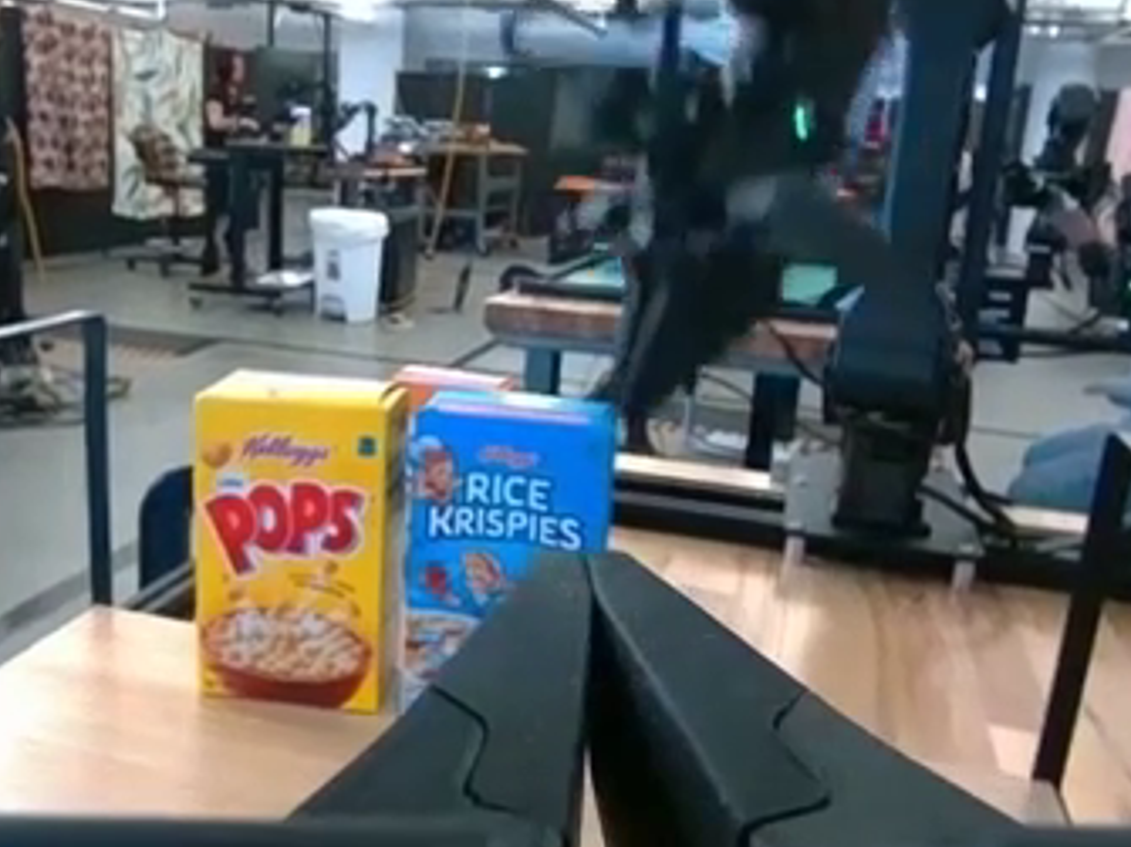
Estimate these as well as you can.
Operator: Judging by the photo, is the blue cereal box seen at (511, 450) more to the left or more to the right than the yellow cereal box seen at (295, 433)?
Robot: right
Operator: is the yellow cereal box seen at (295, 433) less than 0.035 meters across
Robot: no
